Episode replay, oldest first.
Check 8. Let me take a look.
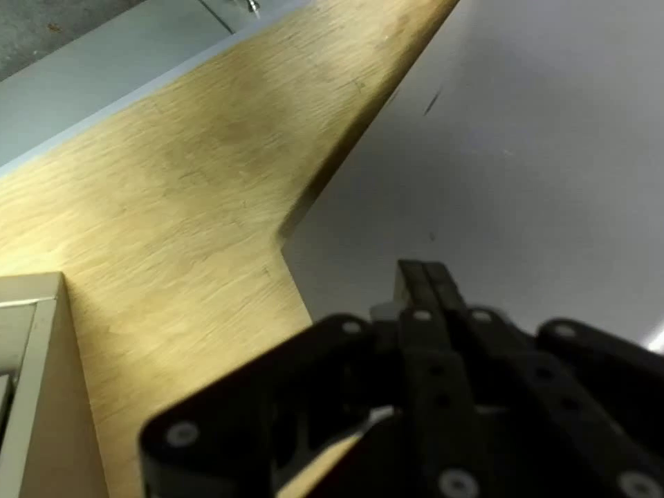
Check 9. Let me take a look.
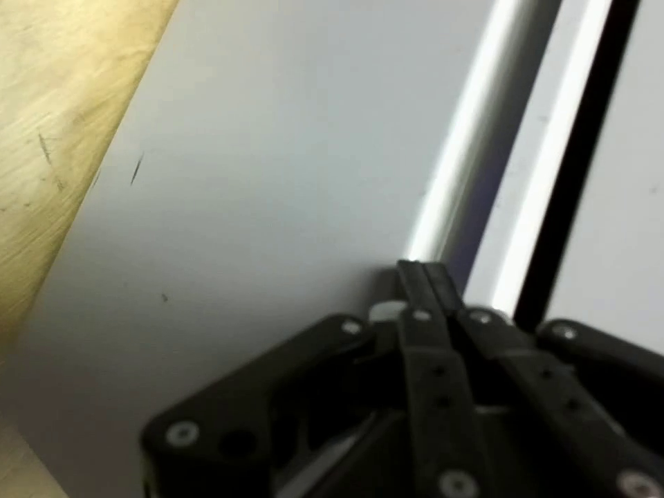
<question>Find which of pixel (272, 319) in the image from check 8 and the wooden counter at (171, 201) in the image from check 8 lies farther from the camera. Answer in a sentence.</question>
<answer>Of pixel (272, 319) in the image from check 8 and the wooden counter at (171, 201) in the image from check 8, the one farther from the camera is pixel (272, 319) in the image from check 8.</answer>
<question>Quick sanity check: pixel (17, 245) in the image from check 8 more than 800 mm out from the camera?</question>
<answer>no</answer>
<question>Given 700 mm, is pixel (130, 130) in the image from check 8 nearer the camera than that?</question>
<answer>yes</answer>
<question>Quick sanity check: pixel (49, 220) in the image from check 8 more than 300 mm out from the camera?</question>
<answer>yes</answer>
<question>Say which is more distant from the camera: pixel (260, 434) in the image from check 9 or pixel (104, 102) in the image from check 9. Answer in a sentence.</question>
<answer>Of pixel (260, 434) in the image from check 9 and pixel (104, 102) in the image from check 9, the one farther from the camera is pixel (104, 102) in the image from check 9.</answer>
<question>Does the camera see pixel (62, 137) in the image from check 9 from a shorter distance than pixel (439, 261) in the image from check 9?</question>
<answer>no</answer>
